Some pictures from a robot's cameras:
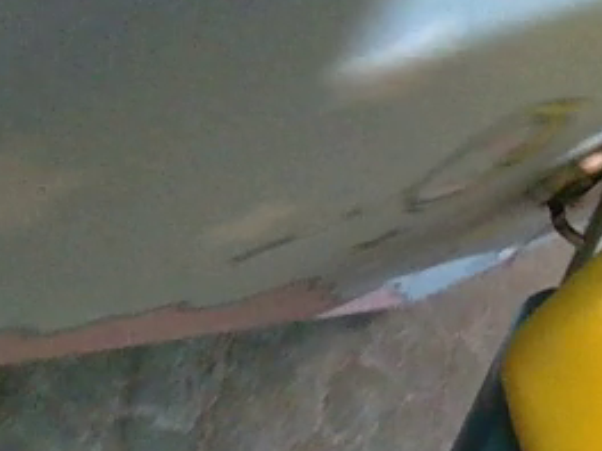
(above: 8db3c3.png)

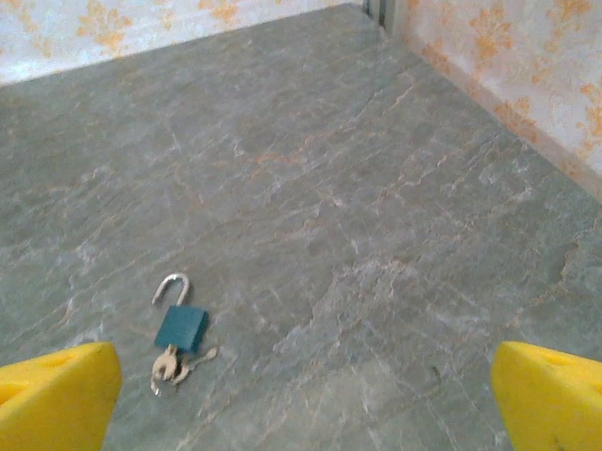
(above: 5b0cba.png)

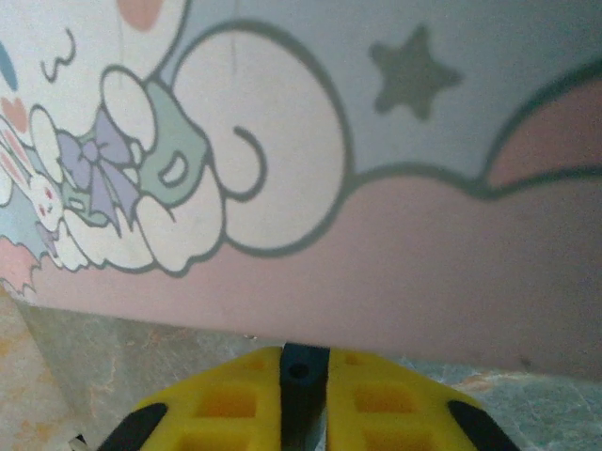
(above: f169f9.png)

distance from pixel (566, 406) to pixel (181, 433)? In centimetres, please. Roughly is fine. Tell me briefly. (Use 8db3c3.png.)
~8 centimeters
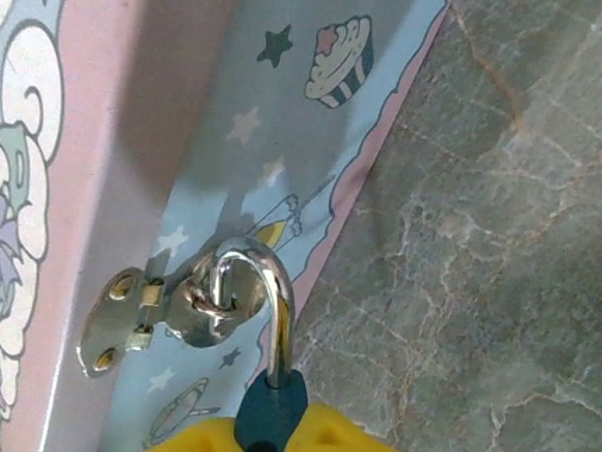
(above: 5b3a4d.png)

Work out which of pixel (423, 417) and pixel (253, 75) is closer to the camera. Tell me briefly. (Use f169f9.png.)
Pixel (253, 75) is the nearer one.
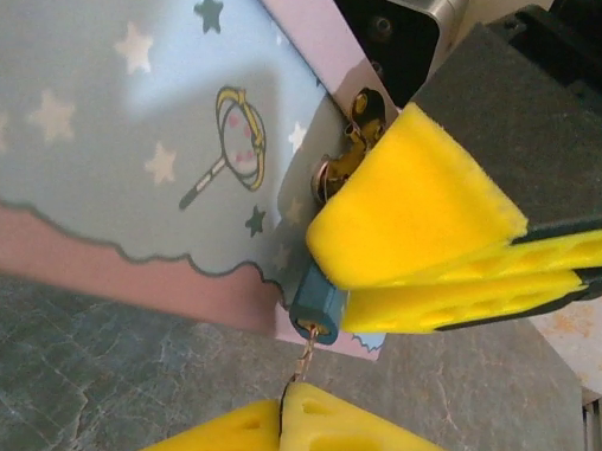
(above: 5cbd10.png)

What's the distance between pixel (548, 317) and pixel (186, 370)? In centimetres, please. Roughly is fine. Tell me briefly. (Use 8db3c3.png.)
Looks like 8 centimeters.
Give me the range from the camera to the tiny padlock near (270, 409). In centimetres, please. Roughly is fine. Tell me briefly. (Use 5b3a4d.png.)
Approximately 9 centimeters.
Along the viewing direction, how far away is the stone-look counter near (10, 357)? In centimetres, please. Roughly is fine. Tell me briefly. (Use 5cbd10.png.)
About 17 centimeters from the camera.
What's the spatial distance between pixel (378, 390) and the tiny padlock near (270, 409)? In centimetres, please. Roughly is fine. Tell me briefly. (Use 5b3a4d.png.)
6 centimeters
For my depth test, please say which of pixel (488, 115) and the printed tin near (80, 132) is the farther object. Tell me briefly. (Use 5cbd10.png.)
Looks like pixel (488, 115).
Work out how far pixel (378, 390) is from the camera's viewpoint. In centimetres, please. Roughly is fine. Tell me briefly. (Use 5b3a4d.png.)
It's about 14 centimeters away.
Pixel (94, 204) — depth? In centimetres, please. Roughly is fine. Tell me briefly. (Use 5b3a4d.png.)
Depth: 7 centimeters.
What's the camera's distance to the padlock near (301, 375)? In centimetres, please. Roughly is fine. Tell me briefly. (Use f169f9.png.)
About 8 centimeters.
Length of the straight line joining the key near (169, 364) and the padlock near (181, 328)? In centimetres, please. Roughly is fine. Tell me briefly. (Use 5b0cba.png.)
Approximately 2 centimeters.
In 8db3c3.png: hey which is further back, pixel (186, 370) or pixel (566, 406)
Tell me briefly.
Pixel (186, 370) is further away.
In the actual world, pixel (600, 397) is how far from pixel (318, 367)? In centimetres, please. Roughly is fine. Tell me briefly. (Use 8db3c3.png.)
That's roughly 9 centimeters.
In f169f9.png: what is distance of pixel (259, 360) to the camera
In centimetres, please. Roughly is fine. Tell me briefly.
Depth: 8 centimeters.
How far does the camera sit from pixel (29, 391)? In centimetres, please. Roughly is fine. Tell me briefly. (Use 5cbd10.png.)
16 centimeters or so.
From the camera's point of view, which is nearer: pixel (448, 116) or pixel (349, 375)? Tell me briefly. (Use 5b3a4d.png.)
Going with pixel (448, 116).
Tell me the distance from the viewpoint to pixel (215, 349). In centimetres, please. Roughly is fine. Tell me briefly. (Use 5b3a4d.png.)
Estimated at 12 centimeters.
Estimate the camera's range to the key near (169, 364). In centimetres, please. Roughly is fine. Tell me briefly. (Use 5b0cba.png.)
I'd estimate 20 centimeters.
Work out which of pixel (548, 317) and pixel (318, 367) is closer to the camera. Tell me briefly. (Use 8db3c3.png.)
Closer: pixel (548, 317)
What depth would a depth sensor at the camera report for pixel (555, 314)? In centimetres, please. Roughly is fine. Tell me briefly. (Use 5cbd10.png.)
Around 64 centimeters.
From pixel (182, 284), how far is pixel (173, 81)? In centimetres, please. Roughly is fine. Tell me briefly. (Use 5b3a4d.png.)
It comes to 4 centimeters.
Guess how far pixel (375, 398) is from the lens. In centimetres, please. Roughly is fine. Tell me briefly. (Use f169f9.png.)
Roughly 7 centimeters from the viewpoint.
